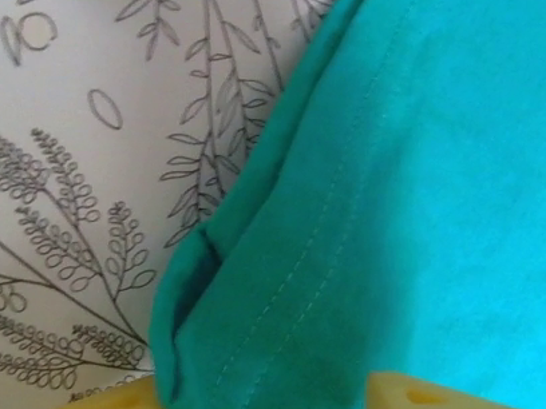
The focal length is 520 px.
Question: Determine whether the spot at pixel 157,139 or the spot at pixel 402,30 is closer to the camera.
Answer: The spot at pixel 157,139

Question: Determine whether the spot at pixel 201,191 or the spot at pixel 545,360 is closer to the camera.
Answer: The spot at pixel 201,191

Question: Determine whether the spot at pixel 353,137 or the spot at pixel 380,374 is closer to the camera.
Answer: The spot at pixel 380,374

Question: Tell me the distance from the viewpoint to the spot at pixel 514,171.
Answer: 6.0 in

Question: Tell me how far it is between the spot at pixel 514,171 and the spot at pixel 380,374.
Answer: 3.6 in

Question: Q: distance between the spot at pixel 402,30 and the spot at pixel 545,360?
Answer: 4.9 in

